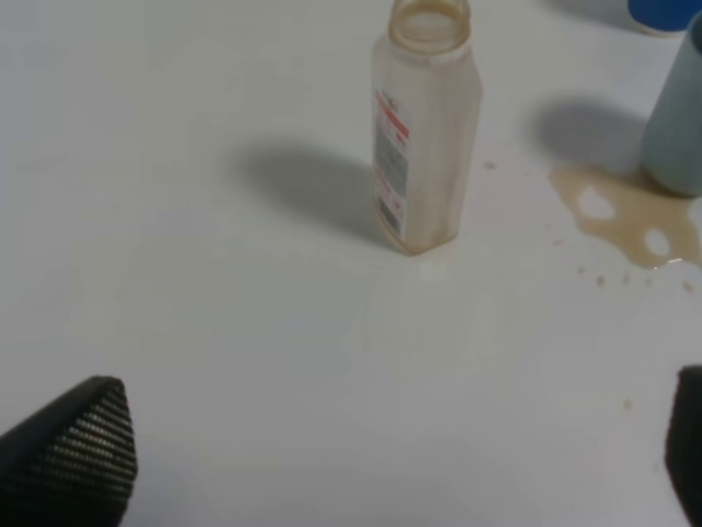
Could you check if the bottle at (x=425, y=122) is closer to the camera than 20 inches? Yes
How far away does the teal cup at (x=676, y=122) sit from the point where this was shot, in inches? 15 inches
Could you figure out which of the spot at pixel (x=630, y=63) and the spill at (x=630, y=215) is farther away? The spot at pixel (x=630, y=63)
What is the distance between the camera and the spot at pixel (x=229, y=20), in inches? 21 inches
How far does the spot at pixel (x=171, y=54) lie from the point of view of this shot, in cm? 52 centimeters
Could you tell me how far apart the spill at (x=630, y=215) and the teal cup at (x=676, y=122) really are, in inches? 2 inches
